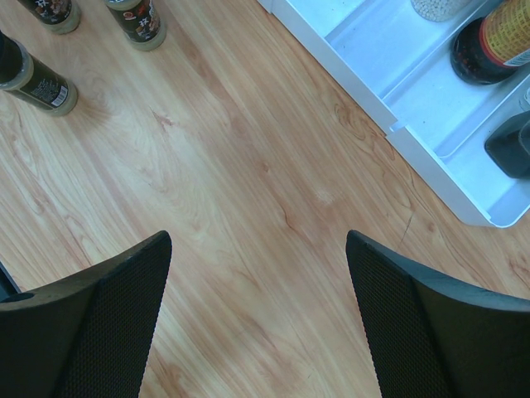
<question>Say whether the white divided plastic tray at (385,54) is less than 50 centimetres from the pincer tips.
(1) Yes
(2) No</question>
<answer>1</answer>
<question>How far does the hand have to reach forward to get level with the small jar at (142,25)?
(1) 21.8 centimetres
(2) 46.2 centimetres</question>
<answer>1</answer>
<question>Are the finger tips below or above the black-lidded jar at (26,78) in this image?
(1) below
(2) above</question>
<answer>1</answer>
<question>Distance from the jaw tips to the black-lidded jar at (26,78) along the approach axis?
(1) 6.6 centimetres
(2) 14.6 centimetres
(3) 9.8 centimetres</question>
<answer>2</answer>
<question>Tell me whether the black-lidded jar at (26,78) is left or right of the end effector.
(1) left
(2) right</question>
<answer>1</answer>
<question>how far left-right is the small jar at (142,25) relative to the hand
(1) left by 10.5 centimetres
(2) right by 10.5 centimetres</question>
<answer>1</answer>
